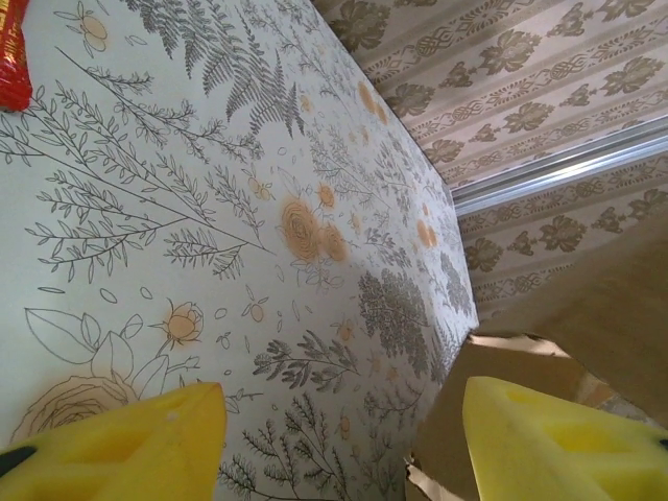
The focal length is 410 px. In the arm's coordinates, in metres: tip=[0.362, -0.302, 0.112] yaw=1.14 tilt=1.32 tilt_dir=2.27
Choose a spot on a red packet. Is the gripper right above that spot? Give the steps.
Red packet: pixel (19, 86)
Spot straight below the gripper: (104, 440)
Gap right in the image ≈ -0.072 m
Gap up in the image ≈ 0.097 m
Image right, in the arm's axes = (cos(yaw), sin(yaw)) = (cos(1.14), sin(1.14)) = (0.418, 0.909)
Image up, in the arm's axes = (-sin(yaw), cos(yaw)) = (-0.909, 0.418)
Move = gap right × image right + gap up × image up = -0.072 × (0.418, 0.909) + 0.097 × (-0.909, 0.418) = (-0.118, -0.025) m
Target = tip + move = (0.362, -0.302) + (-0.118, -0.025) = (0.244, -0.327) m
Distance to move = √((-0.118)² + (-0.025)²) = 0.121 m
Lined up (within 0.02 m)? 0.121 ≥ 0.02, so no
